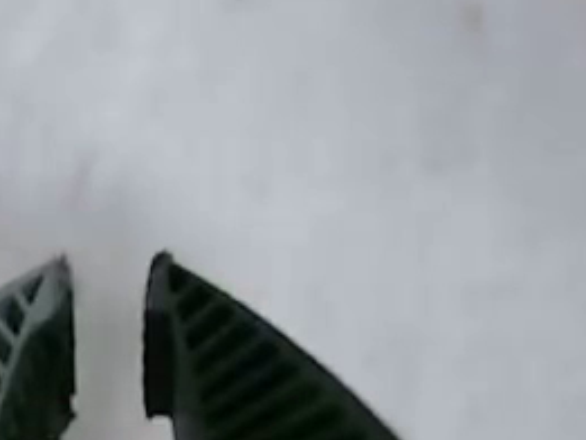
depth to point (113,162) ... 0.16m
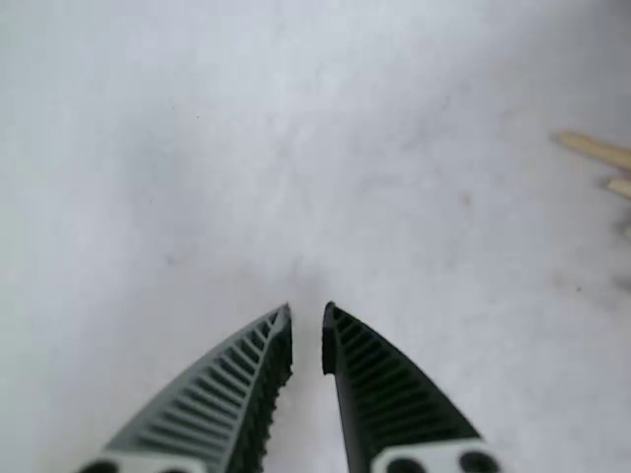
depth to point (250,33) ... 0.19m
